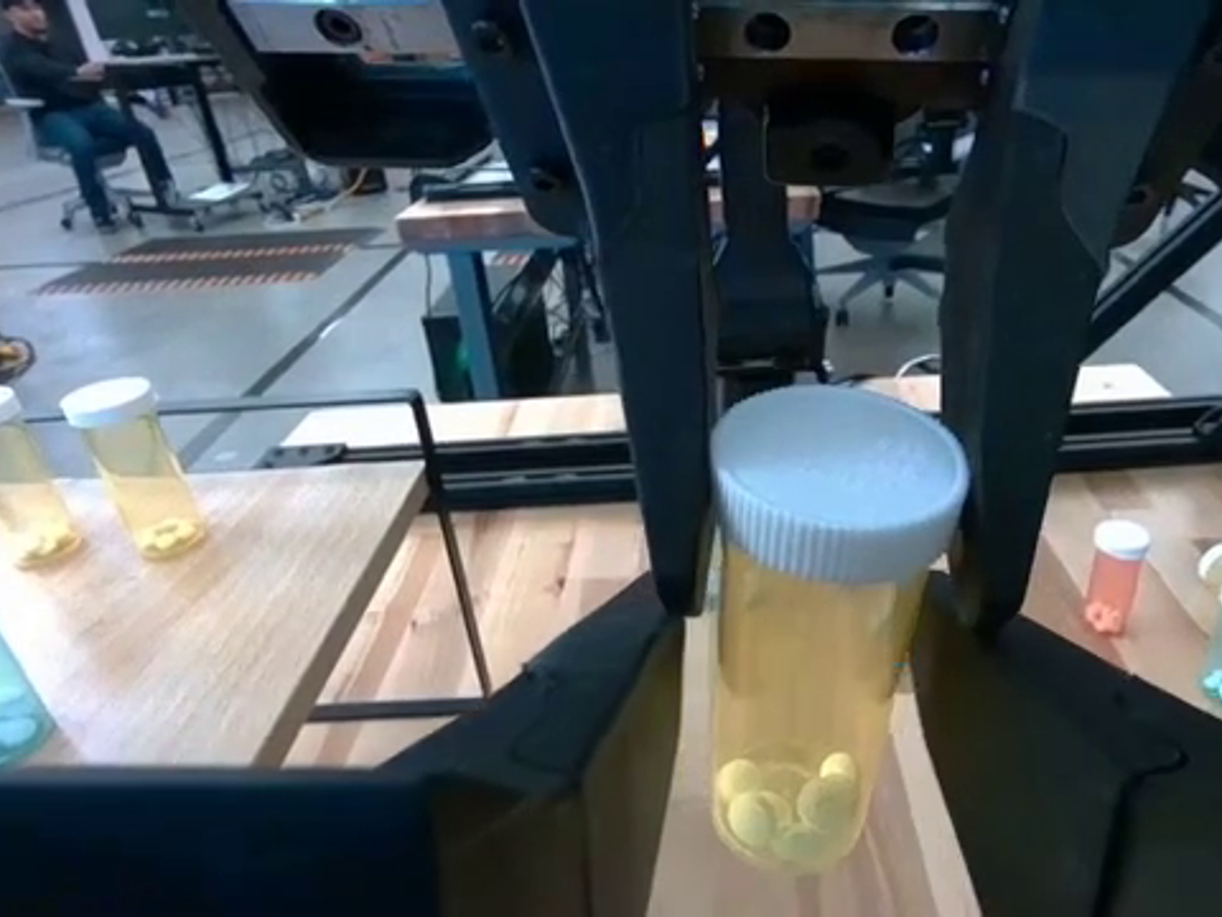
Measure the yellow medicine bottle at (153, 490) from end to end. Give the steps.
Actual span: about 6.5 cm
Opposite edges: (100, 384), (184, 552)
Apparent span = sqrt((184 - 100)^2 + (552 - 384)^2) = 188 px
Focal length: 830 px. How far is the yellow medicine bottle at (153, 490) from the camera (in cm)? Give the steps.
Depth = focal length * actual span / apparent span = 830 * 6.5 / 188 = 28.7 cm
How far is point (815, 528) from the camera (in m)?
0.080
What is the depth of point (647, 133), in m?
0.084
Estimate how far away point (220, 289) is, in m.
3.677
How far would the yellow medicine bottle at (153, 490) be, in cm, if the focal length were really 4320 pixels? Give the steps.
Depth = focal length * actual span / apparent span = 4320 * 6.5 / 188 = 149.4 cm
